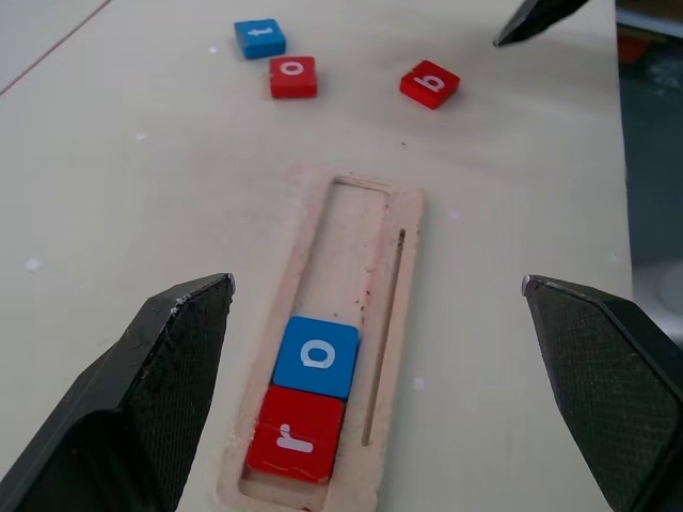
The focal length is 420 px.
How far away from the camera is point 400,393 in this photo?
0.18 meters

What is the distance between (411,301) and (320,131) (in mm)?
123

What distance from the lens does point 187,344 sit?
0.07 meters

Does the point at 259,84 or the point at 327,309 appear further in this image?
the point at 259,84

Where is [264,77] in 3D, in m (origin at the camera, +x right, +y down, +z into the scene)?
(-0.052, -0.122, 0.280)

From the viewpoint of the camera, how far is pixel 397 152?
9.83 inches

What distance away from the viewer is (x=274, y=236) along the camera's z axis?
21.7cm

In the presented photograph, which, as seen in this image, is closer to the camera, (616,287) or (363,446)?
(363,446)

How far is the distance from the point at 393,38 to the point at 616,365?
0.29 m

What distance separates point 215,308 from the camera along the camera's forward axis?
9.0 centimetres

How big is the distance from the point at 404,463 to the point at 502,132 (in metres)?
0.20

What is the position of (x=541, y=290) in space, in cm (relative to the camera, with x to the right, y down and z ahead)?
(4.6, 0.7, 9.5)

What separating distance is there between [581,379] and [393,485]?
106mm

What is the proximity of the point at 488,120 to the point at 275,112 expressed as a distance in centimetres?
13.6

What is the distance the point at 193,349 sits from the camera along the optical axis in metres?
0.08

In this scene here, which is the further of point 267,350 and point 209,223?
point 209,223

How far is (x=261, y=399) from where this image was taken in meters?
0.17

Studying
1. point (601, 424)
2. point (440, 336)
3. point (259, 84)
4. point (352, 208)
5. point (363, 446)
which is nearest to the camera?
point (601, 424)

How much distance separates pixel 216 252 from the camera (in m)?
0.21

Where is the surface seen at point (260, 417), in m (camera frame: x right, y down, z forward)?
(-0.031, 0.062, 0.163)

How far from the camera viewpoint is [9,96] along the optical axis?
257 mm

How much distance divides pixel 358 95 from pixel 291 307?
0.513 ft

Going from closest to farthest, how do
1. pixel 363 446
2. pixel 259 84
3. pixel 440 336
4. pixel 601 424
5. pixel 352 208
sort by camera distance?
pixel 601 424 → pixel 363 446 → pixel 440 336 → pixel 352 208 → pixel 259 84
